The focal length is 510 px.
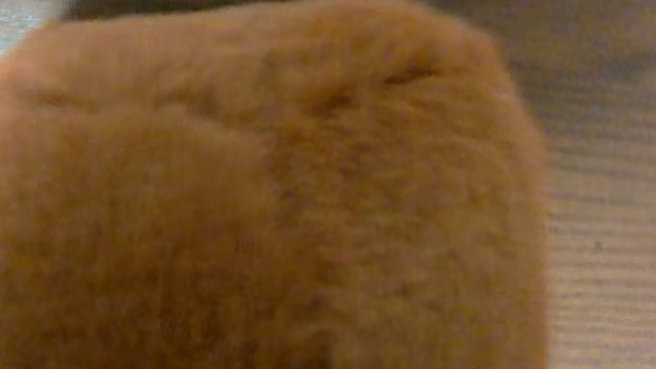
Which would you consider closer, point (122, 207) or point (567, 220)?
point (122, 207)

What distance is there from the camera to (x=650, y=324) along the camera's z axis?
0.15 m

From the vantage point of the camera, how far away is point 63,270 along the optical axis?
0.07 metres

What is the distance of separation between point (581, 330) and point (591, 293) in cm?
1.2

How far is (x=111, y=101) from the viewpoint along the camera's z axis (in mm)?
80

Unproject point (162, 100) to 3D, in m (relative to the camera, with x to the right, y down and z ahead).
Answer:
(-0.027, -0.014, 0.081)

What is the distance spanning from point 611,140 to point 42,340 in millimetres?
127

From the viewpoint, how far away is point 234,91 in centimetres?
8.3

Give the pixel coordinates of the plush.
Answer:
(228, 251)

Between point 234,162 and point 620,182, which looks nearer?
point 234,162

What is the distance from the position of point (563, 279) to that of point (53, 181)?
0.416 feet

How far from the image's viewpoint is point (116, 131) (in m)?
0.08

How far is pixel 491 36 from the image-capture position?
0.373 feet

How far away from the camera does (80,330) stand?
0.07m

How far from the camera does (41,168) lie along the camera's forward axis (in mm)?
73

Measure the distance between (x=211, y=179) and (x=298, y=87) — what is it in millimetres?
21

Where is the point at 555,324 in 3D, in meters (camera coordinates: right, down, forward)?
(0.062, 0.039, 0.147)

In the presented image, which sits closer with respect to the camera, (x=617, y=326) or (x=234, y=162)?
(x=234, y=162)
